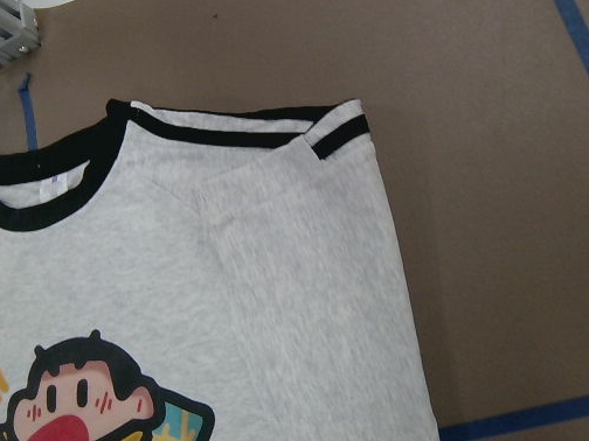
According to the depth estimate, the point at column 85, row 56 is 45 cm from the camera.
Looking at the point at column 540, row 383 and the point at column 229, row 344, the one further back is the point at column 229, row 344.
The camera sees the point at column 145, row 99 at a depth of 42 cm.
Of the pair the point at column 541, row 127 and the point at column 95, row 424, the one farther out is the point at column 95, row 424.
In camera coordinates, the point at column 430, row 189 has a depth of 33 cm.
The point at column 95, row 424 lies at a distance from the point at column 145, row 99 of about 24 cm.
